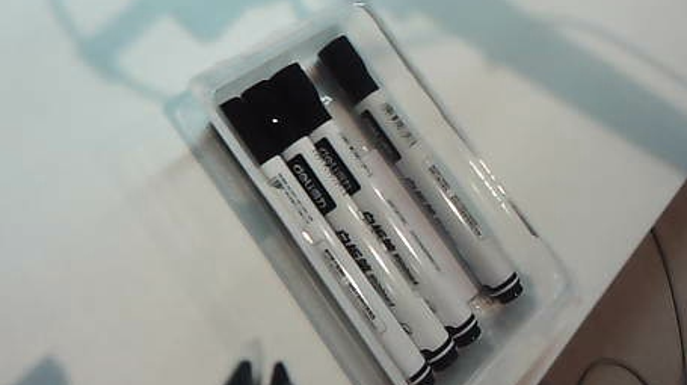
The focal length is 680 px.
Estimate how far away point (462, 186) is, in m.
0.312
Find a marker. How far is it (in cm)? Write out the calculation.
Location: (428, 181)
Endpoints: (326, 45), (516, 297)
Size in pixels = sqrt((516 - 326)^2 + (297 - 45)^2) = 316 px
True size: about 14.2 cm
Distance = focal length * true size / size in pixels = 680 * 14.2 / 316 = 30.6 cm
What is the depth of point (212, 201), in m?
0.282
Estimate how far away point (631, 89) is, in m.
0.410
